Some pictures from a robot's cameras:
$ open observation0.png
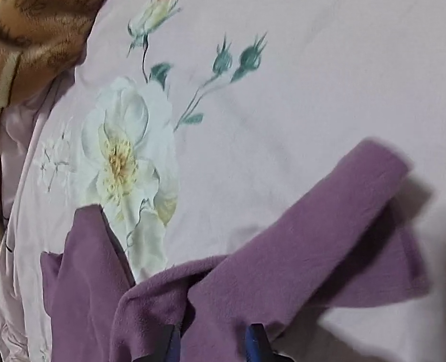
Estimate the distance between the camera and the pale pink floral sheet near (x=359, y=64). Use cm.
about 14 cm
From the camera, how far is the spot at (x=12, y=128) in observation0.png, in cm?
about 44 cm
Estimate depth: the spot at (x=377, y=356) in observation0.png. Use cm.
about 11 cm
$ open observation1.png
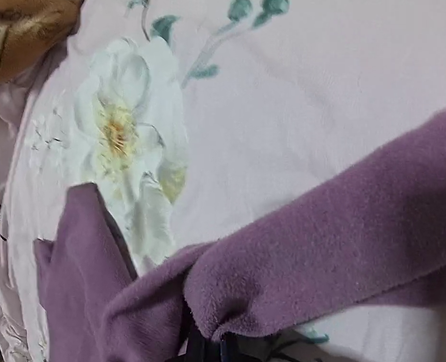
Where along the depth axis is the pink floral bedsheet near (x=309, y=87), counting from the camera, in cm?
about 13 cm
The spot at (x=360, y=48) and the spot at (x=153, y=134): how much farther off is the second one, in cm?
about 9 cm
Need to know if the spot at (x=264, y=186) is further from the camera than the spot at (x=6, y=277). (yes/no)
no
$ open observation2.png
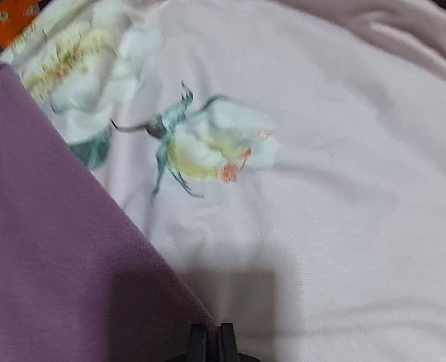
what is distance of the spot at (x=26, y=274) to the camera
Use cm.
about 13 cm
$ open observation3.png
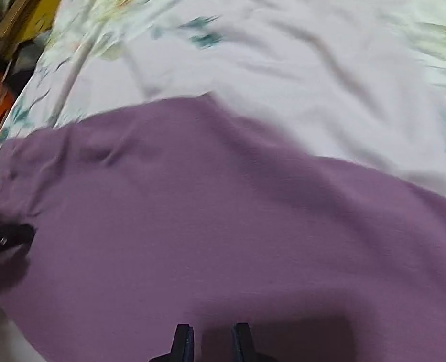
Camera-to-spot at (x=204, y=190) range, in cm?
about 17 cm
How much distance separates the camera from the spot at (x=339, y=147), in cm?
about 17 cm
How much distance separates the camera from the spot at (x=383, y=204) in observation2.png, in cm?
about 14 cm
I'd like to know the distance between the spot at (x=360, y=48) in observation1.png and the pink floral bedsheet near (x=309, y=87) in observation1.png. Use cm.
about 3 cm
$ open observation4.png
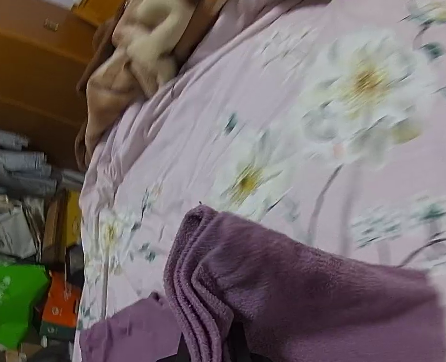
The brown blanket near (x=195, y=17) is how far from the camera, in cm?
about 51 cm
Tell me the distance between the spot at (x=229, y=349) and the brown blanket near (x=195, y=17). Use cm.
about 57 cm
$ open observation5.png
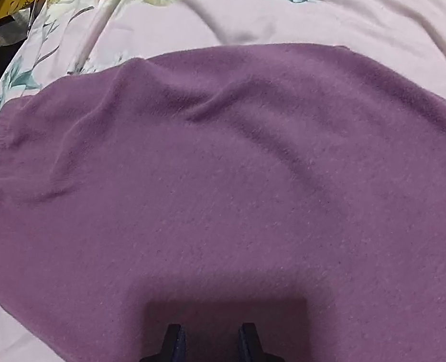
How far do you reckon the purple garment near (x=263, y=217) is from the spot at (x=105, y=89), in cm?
about 14 cm
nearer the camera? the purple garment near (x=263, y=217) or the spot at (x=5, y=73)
the purple garment near (x=263, y=217)
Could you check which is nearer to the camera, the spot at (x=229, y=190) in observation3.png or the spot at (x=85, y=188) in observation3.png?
the spot at (x=229, y=190) in observation3.png
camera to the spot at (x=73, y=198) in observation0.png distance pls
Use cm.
about 35 cm
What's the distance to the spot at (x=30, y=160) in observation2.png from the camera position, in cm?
about 17 cm
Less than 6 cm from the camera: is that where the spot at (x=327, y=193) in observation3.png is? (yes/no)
no
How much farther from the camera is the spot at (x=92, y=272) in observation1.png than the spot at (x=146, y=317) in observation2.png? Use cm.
11 cm
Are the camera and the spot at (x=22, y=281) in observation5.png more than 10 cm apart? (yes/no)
yes
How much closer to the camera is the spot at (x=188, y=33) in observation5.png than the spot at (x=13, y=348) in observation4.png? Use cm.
68 cm
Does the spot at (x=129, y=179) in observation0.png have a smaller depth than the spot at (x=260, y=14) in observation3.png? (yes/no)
no
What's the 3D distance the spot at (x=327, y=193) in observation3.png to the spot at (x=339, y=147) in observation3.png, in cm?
about 4 cm
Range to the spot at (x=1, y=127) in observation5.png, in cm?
about 21 cm
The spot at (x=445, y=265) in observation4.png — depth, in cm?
about 17 cm
